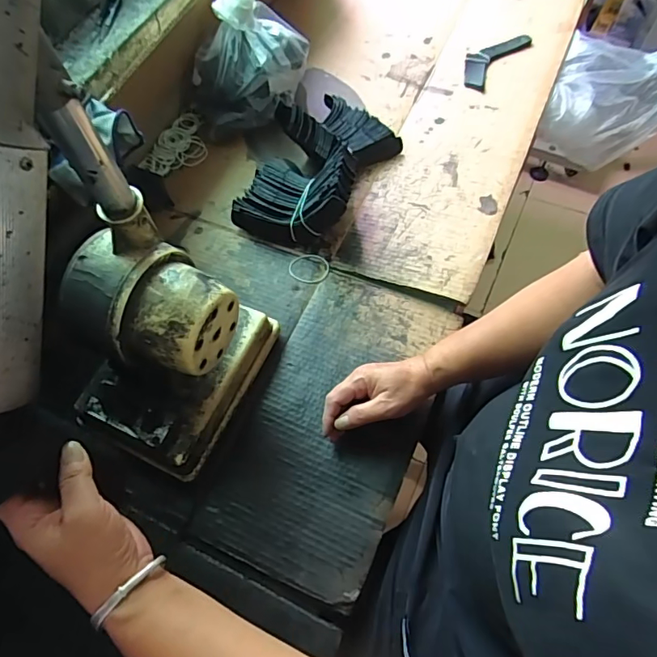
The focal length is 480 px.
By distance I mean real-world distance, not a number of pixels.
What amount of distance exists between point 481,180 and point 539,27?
0.355 metres

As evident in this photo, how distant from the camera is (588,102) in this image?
2.594 ft

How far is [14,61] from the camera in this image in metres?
0.240

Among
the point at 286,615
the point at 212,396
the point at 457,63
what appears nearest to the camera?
the point at 286,615

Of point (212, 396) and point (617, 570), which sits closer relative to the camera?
point (617, 570)

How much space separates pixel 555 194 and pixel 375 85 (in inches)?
42.09

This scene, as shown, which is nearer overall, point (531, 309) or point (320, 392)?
point (531, 309)

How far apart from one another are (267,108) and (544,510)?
70.7cm

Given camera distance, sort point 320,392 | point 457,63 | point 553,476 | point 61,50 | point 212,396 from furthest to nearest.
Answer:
point 457,63 → point 61,50 → point 320,392 → point 212,396 → point 553,476

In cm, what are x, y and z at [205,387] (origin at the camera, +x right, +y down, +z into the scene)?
(-14.0, 6.8, 53.8)

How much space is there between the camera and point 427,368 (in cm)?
52.4

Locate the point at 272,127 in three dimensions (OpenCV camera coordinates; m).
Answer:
(-0.093, -0.327, 0.792)

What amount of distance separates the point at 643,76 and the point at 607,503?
2.706 ft

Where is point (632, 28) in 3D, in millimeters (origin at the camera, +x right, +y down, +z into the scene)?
(1010, -997, 1685)

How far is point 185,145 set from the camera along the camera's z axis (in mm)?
779

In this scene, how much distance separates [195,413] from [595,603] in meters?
0.404

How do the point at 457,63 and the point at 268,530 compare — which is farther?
the point at 457,63

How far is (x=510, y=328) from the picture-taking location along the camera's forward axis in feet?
1.602

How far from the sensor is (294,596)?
1.594 ft

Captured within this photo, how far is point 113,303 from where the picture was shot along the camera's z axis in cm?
42.2

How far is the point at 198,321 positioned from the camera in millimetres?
428

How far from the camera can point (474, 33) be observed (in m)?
0.863

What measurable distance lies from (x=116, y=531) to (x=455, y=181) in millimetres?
627
